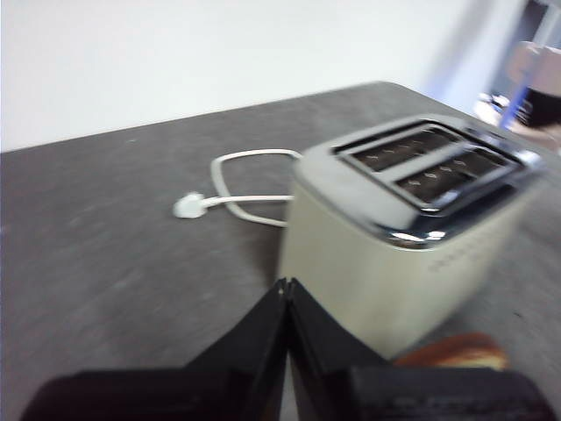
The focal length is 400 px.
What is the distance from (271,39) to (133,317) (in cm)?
63.1

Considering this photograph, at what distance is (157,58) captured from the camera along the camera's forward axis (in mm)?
696

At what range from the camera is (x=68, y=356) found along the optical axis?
0.373 meters

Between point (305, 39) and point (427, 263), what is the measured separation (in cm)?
71.5

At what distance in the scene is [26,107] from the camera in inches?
24.06

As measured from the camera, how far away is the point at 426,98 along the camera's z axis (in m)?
1.048

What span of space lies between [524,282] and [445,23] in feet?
2.887

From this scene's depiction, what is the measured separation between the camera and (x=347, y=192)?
31.4 cm

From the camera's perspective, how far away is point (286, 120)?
2.785ft

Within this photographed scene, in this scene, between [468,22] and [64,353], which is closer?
[64,353]

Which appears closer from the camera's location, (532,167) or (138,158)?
(532,167)

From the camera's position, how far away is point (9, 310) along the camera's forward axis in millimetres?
406

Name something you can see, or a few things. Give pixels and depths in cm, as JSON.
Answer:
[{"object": "toaster", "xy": [403, 238], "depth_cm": 28.0}]

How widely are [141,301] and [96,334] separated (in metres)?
0.054

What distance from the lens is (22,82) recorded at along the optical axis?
59.0 cm

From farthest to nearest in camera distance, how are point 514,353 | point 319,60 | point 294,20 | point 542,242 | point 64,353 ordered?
point 319,60 → point 294,20 → point 542,242 → point 514,353 → point 64,353

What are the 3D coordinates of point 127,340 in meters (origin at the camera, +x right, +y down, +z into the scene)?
(-0.156, 0.127, 0.393)

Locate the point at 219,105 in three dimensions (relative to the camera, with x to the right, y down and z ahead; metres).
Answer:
(-0.141, -0.220, 0.831)
